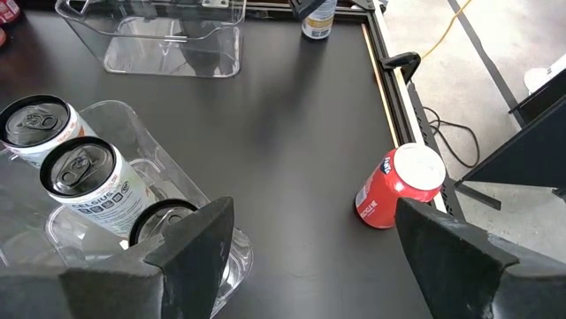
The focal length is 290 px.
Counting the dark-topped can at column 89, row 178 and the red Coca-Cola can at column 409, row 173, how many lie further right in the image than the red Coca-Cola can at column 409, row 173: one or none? none
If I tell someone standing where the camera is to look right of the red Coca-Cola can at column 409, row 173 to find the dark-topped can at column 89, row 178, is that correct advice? no
